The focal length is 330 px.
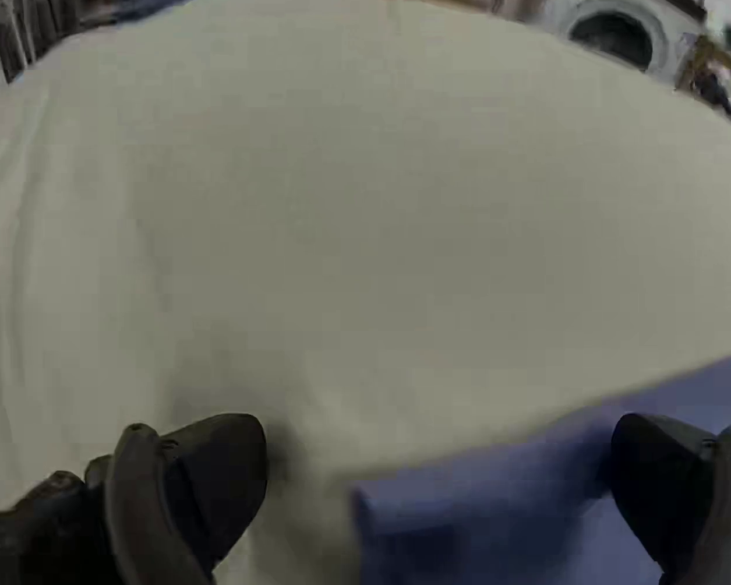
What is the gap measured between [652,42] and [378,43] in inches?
47.11

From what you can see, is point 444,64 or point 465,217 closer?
point 465,217

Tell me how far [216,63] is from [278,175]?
0.159 meters

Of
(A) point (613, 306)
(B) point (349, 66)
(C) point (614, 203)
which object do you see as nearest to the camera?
(A) point (613, 306)

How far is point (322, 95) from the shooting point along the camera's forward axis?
0.193 meters

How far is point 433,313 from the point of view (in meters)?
0.130

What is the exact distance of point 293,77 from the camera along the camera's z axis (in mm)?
204

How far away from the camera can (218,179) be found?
0.157 m

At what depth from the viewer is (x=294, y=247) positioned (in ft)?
0.463

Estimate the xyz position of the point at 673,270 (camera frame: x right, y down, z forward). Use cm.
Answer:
(18.5, -0.8, 14.1)

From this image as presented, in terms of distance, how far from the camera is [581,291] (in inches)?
5.32

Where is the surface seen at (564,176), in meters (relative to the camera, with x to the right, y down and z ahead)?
(0.121, -0.071, 0.171)

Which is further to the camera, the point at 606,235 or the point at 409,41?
the point at 409,41

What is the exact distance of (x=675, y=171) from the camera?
0.196 meters

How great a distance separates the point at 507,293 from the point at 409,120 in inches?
4.81

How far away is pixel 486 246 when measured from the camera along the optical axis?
0.145m

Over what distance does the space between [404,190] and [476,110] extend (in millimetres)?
99

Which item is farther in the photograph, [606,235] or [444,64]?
[444,64]

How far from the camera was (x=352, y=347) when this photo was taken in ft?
0.406

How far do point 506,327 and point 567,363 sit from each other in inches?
1.26

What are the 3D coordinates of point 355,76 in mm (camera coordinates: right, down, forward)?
(-14, -154, 206)

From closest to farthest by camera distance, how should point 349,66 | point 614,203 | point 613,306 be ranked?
1. point 613,306
2. point 614,203
3. point 349,66

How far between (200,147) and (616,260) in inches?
9.58
